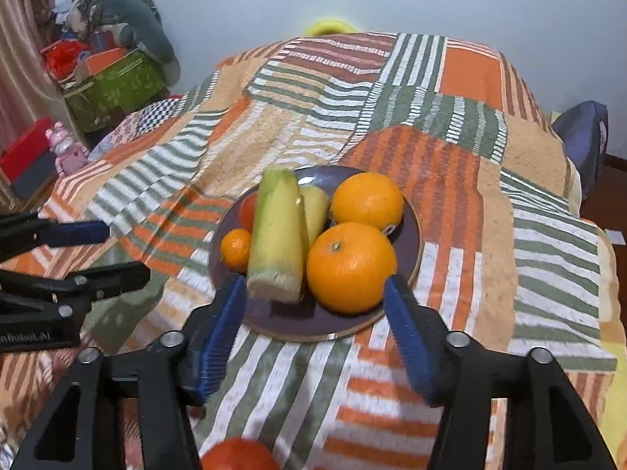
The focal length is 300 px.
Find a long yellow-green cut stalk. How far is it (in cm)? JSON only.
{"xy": [274, 277], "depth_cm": 17.8}
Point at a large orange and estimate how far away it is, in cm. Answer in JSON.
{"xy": [352, 258], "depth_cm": 19.2}
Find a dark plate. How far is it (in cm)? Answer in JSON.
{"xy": [306, 321], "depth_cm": 21.6}
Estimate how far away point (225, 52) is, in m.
1.30
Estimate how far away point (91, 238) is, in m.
0.18
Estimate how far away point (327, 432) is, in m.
0.15
